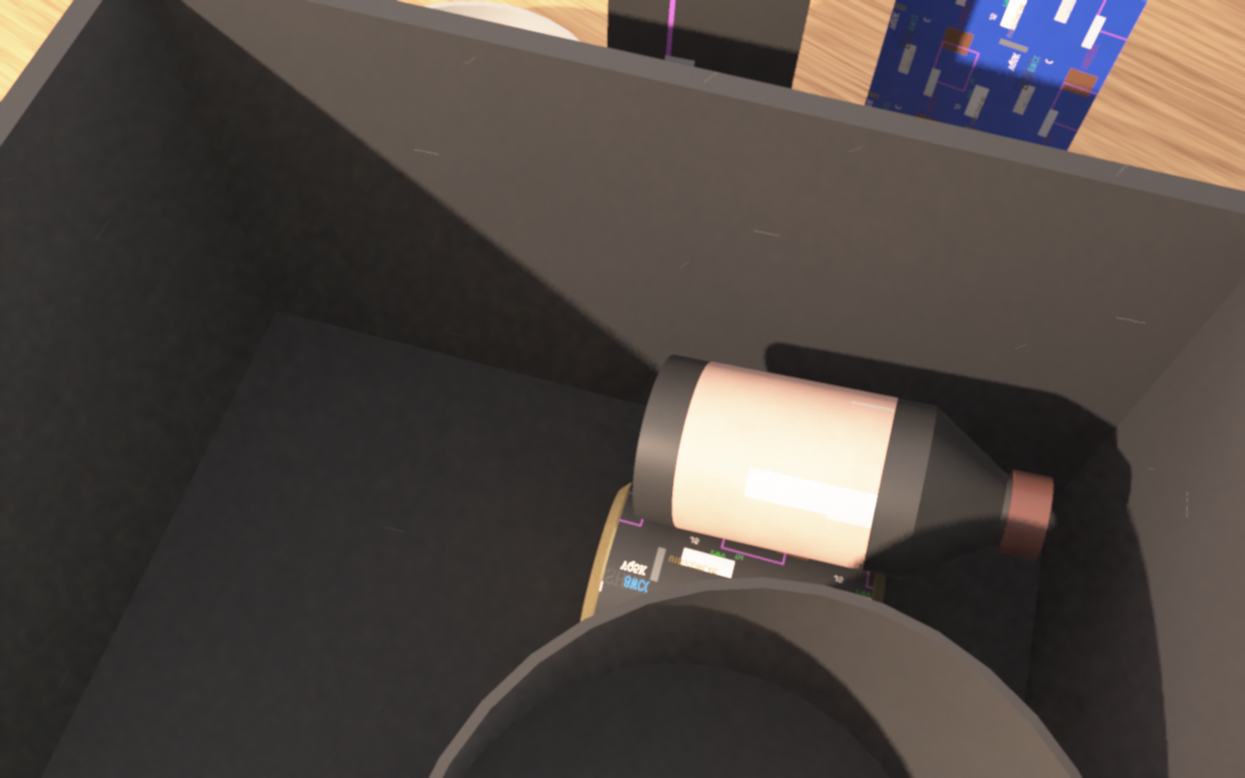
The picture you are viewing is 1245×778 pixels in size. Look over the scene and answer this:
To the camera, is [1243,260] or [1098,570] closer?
[1243,260]

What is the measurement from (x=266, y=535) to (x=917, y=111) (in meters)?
0.359

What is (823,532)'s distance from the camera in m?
0.412

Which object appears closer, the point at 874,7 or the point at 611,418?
the point at 611,418

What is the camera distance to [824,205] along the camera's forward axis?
0.409 metres

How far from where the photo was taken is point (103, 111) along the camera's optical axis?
0.406 metres

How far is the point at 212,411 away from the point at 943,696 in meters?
0.353

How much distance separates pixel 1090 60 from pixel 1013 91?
0.038 metres

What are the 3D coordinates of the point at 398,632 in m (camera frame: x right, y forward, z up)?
(-0.097, 0.511, -0.105)

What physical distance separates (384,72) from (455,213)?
7.5 cm

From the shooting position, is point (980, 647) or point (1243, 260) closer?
point (1243, 260)

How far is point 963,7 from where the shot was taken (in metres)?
0.502

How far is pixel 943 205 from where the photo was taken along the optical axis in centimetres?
39.2

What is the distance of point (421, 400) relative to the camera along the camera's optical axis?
1.858 ft

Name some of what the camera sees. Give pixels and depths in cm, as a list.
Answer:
- bottle (826, 473): 40.6 cm

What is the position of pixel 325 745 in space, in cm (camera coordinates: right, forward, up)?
(-12.2, 48.7, -14.7)

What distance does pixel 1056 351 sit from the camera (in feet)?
1.454

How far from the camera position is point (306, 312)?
581 mm
